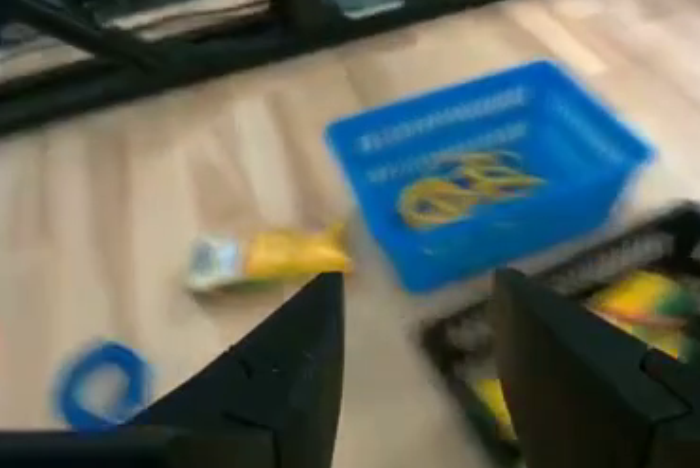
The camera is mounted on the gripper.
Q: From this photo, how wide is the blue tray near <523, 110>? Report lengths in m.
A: 0.157 m.
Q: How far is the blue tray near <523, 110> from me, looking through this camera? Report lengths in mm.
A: 409 mm.
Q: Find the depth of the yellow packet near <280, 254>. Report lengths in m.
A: 0.355 m.
